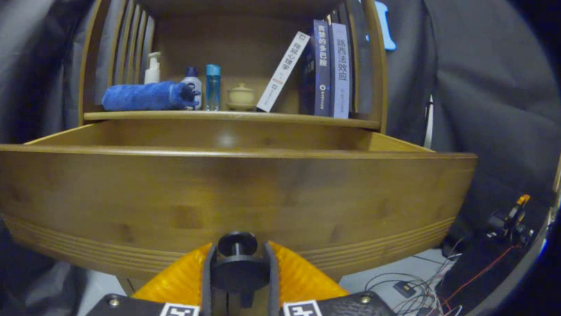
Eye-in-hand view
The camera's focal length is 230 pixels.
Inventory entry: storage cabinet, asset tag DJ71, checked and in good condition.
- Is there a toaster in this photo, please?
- No, there is no toaster in view.
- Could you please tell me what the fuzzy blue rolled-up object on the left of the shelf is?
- It looks like a rolled-up towel.
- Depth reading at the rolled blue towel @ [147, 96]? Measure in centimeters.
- ~35.4 centimetres.
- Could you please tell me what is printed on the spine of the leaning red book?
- The leaning book is white, with dark characters on its spine.
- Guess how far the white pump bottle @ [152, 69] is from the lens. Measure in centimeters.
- ~51.9 centimetres.
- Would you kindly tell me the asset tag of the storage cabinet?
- The asset tag is DJ71.
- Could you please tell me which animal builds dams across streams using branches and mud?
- Beavers build dams across streams using branches and mud.
